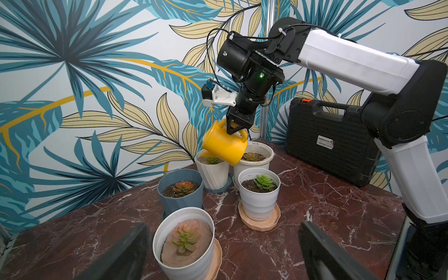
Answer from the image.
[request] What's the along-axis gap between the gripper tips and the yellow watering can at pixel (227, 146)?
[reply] 34.2cm forward.
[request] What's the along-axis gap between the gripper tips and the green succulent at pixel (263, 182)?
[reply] 32.0cm forward.
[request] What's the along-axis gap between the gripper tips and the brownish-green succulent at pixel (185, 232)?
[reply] 15.8cm forward.
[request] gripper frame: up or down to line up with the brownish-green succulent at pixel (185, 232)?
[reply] It's down in the gripper's frame.
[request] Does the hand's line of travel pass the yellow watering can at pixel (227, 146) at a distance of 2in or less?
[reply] no
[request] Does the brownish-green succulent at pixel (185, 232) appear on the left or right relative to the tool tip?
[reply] For the brownish-green succulent at pixel (185, 232), it's left.
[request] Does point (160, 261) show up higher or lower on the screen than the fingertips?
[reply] Point (160, 261) is lower in the shot.
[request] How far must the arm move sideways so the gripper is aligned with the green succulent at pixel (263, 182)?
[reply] About 12.5cm to the right.
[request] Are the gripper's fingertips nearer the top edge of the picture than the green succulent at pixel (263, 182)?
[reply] No.
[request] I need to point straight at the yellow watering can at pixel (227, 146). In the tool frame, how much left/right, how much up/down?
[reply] You'd move 1.2cm to the right and 13.8cm down.
